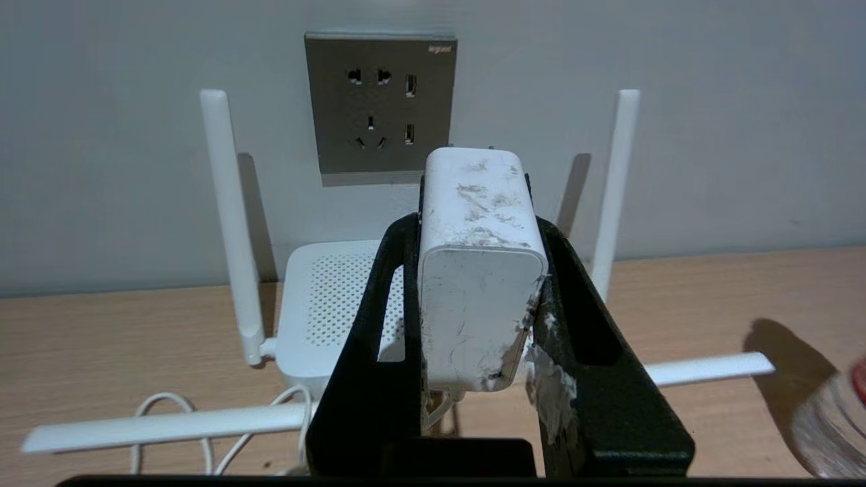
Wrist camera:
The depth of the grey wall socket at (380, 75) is 259 mm.
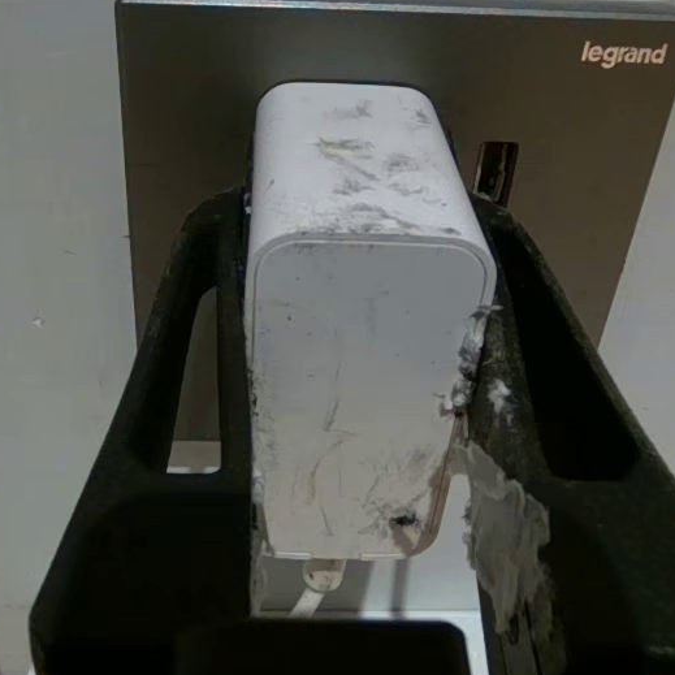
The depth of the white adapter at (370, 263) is 97 mm.
